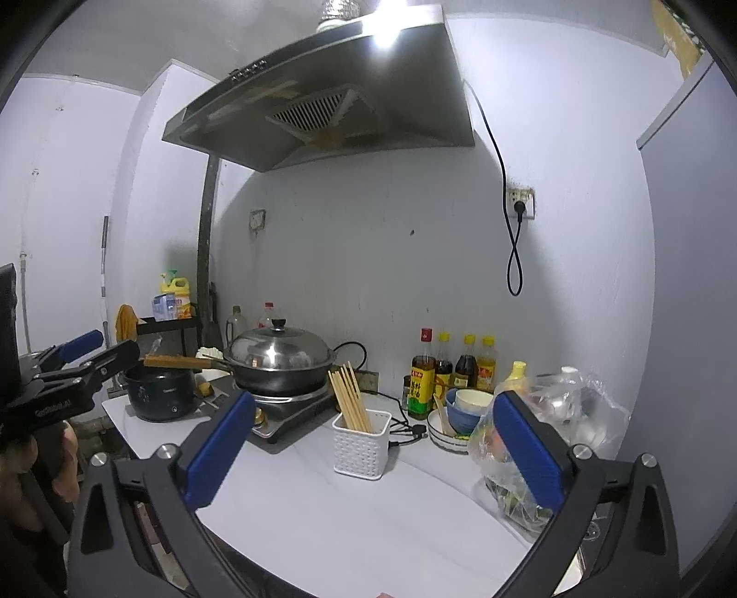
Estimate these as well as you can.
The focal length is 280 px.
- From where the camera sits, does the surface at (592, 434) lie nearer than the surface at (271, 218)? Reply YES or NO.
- YES
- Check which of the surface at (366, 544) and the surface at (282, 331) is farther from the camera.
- the surface at (282, 331)
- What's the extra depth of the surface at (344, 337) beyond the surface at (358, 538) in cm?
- 65.1 cm
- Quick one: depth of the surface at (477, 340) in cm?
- 80.0 cm
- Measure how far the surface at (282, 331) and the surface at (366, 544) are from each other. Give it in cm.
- 57.9 cm
